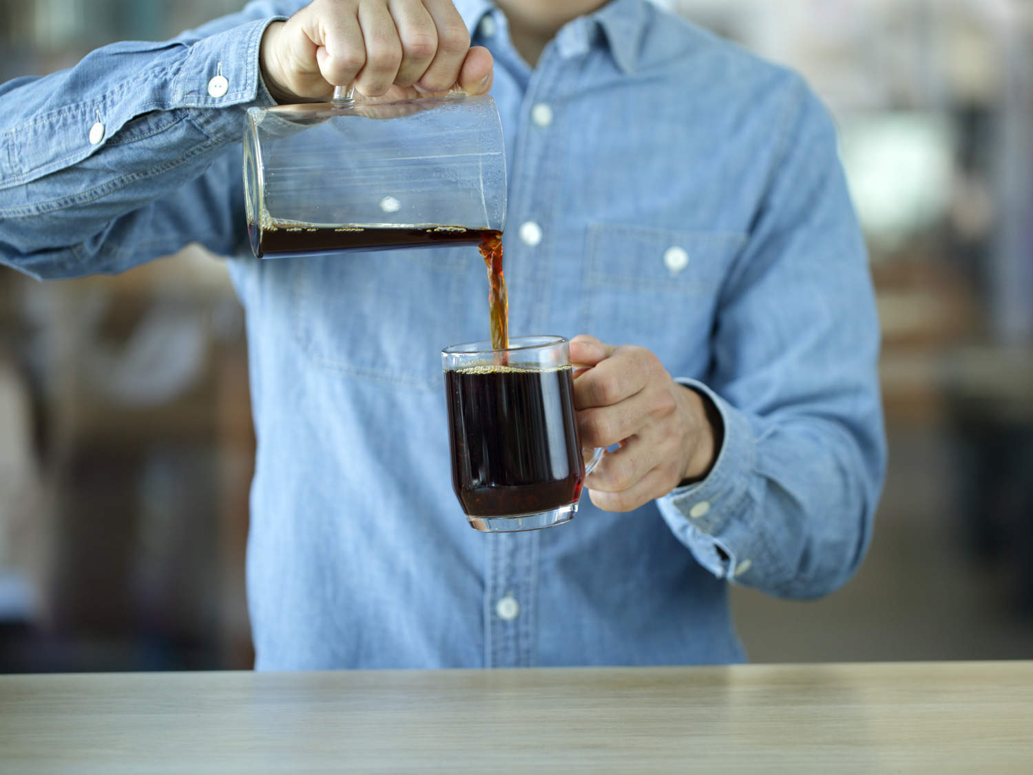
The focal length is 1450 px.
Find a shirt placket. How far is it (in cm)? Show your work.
Position in the image: (526, 318)
Edges: (505, 665), (551, 45)
Apparent size = sqrt((551 - 505)^2 + (665 - 45)^2) = 622 px
Real size ≈ 43.8 cm
Distance = focal length * real size / apparent size = 1450 * 43.8 / 622 = 102.1 cm
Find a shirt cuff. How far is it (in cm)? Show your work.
Position in the image: (722, 501)
Edges: (716, 394), (722, 578)
Apparent size = sqrt((722 - 716)^2 + (578 - 394)^2) = 184 px
Real size ≈ 11.8 cm
Distance = focal length * real size / apparent size = 1450 * 11.8 / 184 = 93.0 cm
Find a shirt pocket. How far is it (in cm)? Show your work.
Position in the image: (380, 313)
Edges: (293, 313), (461, 313)
Apparent size = 461 - 293 = 168 px
Real size ≈ 11.7 cm
Distance = focal length * real size / apparent size = 1450 * 11.7 / 168 = 101.0 cm
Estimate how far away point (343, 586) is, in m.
1.007
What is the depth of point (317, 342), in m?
1.014
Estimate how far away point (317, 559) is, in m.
1.009
